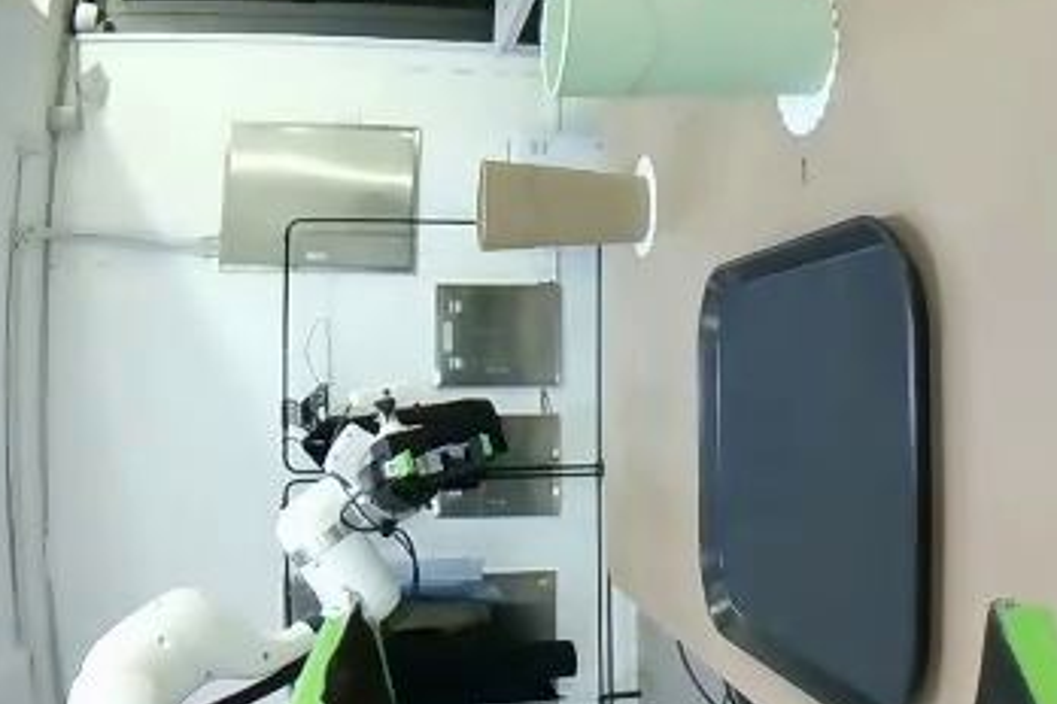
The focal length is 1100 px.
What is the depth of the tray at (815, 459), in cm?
61.6
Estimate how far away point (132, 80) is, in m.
4.112
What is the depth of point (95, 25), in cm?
408.6
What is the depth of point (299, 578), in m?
4.068
